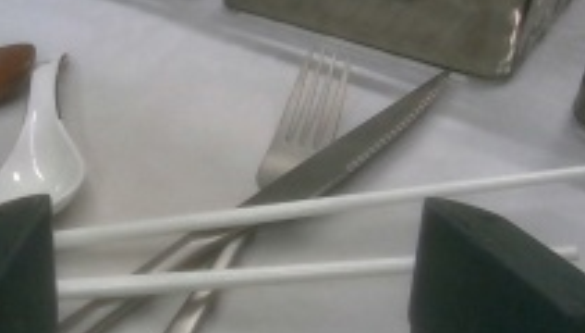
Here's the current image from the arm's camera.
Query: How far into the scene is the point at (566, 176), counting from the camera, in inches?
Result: 8.6 in
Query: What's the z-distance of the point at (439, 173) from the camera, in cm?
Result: 23.3 cm
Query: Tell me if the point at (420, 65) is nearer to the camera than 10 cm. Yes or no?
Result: no
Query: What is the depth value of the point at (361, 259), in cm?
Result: 20.9 cm
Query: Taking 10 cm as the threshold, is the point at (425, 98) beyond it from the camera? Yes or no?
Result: yes
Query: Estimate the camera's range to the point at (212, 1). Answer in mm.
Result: 331 mm
